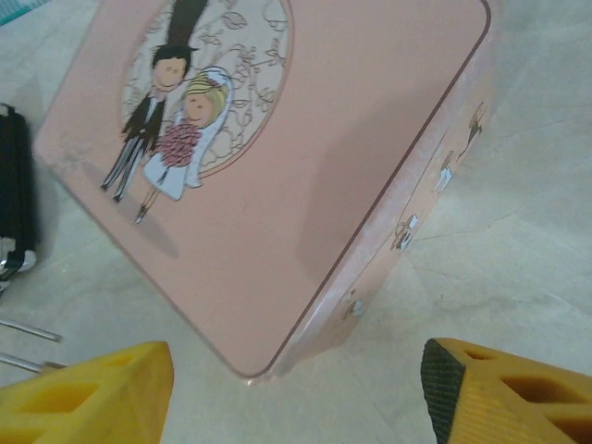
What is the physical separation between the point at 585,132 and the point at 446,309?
11.3 cm

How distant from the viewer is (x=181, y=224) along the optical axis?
18.0 centimetres

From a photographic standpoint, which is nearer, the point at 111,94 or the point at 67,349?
the point at 111,94

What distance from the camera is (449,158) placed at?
175 mm

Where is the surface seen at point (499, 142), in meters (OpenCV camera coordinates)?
(0.113, -0.044, 0.197)

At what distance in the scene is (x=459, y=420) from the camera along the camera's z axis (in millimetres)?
75

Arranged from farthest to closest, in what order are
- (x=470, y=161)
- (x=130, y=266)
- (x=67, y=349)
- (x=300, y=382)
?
(x=67, y=349)
(x=130, y=266)
(x=300, y=382)
(x=470, y=161)

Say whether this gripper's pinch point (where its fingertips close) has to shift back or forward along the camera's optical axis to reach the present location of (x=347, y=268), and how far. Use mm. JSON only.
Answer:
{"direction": "forward", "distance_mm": 49}

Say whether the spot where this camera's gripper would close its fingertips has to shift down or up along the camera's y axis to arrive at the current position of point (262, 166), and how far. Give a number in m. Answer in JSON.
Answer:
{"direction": "up", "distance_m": 0.061}

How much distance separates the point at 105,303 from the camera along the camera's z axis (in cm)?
32.4

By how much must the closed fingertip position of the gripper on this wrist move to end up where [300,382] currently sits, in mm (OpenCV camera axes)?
(4, 66, 137)

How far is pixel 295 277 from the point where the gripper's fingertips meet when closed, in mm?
56

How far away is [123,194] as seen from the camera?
8.02 inches

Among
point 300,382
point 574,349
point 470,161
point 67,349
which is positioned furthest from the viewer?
point 67,349

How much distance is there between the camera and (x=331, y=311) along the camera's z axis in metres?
0.16

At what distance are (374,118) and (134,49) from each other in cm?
16.1

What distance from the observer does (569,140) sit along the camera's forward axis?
0.18 m

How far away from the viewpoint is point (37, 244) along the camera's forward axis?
387mm

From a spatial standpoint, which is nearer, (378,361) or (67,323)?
(378,361)

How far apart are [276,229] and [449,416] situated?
0.310 feet

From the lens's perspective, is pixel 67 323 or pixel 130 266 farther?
pixel 67 323

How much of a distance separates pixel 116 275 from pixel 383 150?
0.909ft

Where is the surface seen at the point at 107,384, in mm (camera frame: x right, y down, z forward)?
(-35, 31, 69)

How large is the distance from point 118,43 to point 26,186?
26.1 centimetres

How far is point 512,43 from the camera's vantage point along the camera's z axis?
20.1 centimetres

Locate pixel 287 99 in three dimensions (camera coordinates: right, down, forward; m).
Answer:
(-0.002, -0.055, 0.161)

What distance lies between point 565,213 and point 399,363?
11.6 cm
